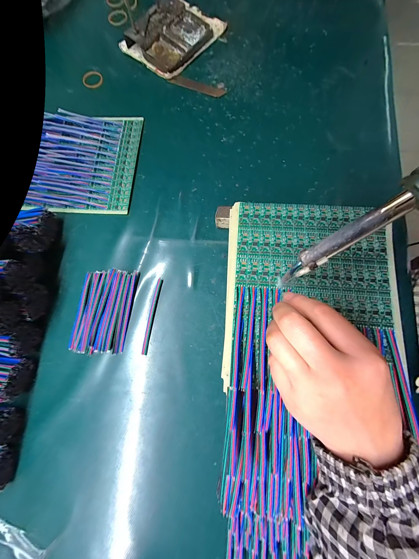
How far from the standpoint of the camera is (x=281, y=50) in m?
0.35

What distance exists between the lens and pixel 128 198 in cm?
29.6

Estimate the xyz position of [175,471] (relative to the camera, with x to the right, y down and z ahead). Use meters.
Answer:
(-0.036, 0.206, 0.223)

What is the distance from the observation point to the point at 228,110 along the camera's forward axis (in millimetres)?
328

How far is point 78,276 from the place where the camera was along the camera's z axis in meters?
0.28

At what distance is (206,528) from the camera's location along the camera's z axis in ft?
0.71

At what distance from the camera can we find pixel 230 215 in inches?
9.99

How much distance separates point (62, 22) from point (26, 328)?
1.890ft

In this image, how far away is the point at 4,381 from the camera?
223mm

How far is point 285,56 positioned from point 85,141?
356 millimetres

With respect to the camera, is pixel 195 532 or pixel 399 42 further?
pixel 399 42

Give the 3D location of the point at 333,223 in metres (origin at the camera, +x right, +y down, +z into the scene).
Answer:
(0.134, -0.060, 0.225)

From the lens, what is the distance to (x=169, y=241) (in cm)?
28.1

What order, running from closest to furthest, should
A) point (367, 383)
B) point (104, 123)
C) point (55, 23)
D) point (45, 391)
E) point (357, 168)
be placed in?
point (367, 383) < point (45, 391) < point (357, 168) < point (104, 123) < point (55, 23)

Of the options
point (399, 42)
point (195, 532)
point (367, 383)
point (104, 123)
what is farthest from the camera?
point (399, 42)

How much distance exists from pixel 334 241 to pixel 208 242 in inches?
6.02

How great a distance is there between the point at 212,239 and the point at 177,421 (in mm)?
222

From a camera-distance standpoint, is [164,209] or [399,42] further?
[399,42]

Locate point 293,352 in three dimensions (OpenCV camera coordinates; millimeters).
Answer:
(60, 52, 148)

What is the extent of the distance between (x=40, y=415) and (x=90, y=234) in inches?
9.05

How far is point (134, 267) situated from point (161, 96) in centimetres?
28.9

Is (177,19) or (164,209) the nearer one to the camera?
(164,209)

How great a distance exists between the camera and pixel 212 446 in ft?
0.75
